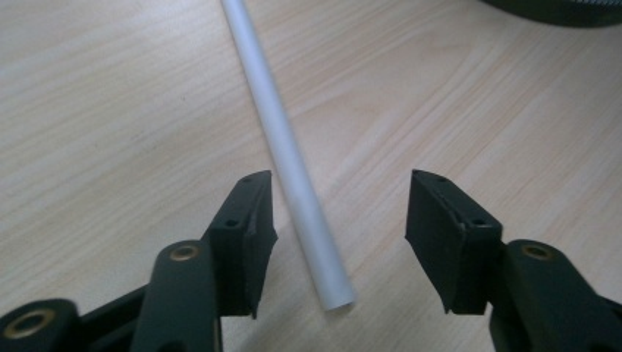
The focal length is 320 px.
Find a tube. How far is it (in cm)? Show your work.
Position in the image: (286, 140)
Opposite edges: (272, 157), (298, 148)
Span in pixels = √((298 − 272)² + (157 − 148)²) = 28 px
Physical span ≈ 1.3 cm
Depth = focal length × physical span / span in pixels = 320 × 1.3 / 28 = 14.9 cm
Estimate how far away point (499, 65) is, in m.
0.185
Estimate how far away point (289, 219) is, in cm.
13.5
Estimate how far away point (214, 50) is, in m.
0.174
